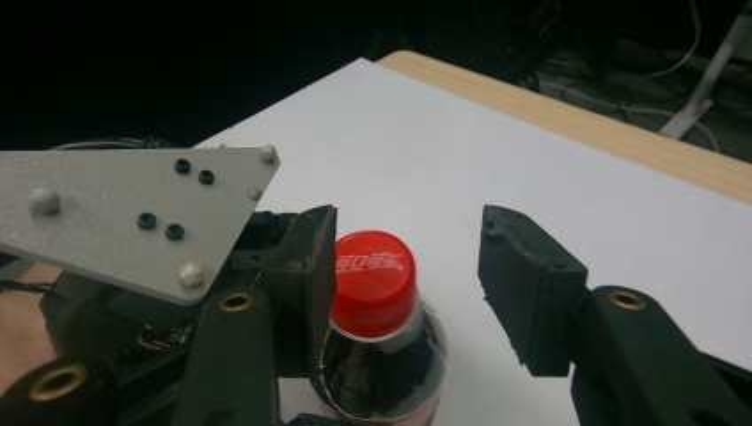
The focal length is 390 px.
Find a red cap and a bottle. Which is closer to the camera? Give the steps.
Red cap: at (376, 293), depth: about 11.6 cm
Bottle: at (382, 366), depth: about 14.0 cm
Comparison: 11.6 < 14.0
Closer: red cap
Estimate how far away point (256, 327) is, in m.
0.060
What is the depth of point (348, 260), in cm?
12.5
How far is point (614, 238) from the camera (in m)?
0.336
